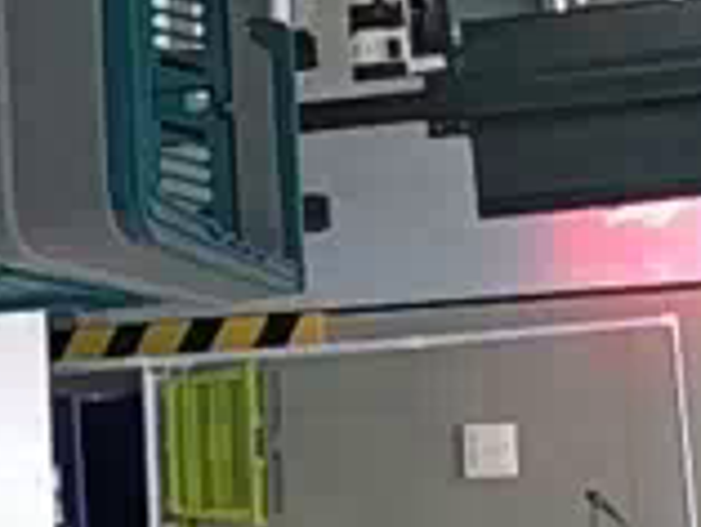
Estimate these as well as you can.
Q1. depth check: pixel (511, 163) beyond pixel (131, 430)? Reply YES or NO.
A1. NO

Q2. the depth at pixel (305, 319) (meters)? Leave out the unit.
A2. 2.39

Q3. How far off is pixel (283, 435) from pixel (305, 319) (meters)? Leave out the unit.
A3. 0.29

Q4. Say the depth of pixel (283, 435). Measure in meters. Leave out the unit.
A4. 2.36

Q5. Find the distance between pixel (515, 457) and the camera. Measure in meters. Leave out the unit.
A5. 2.27

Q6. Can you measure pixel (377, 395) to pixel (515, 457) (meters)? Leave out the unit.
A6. 0.36

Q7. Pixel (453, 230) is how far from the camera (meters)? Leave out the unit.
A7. 2.42

